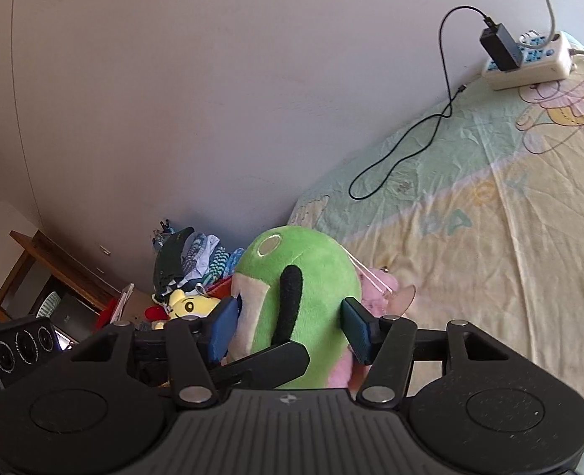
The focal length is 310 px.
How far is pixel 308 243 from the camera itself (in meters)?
0.145

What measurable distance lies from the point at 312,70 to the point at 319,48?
51mm

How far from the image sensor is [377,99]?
57.8 cm

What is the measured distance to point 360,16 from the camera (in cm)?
45.0

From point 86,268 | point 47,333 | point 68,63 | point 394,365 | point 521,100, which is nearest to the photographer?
point 394,365

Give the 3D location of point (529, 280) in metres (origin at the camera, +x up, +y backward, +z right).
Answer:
(-0.041, -0.221, 0.216)

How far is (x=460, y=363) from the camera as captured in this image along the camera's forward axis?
64 mm

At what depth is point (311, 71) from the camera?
573 mm

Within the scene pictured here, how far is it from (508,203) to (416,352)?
29.2 cm

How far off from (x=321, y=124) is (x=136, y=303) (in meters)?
1.221

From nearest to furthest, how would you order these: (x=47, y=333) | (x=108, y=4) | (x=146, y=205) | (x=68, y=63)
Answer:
(x=47, y=333), (x=108, y=4), (x=68, y=63), (x=146, y=205)

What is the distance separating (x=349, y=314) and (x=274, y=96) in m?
0.629

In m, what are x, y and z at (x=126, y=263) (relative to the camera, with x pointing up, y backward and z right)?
(-0.172, -1.783, -1.052)

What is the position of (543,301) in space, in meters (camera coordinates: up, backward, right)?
(-0.057, -0.199, 0.215)

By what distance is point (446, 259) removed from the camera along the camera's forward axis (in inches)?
12.86

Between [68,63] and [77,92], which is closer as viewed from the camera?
[68,63]

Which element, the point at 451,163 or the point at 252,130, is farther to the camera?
the point at 252,130

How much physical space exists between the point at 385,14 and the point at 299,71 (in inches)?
8.51

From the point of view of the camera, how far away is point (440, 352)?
8.5 centimetres

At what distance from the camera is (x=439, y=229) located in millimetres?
361

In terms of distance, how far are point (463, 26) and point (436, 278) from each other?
44.5 cm

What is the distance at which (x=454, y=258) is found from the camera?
1.039 feet

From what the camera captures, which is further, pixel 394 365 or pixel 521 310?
pixel 521 310
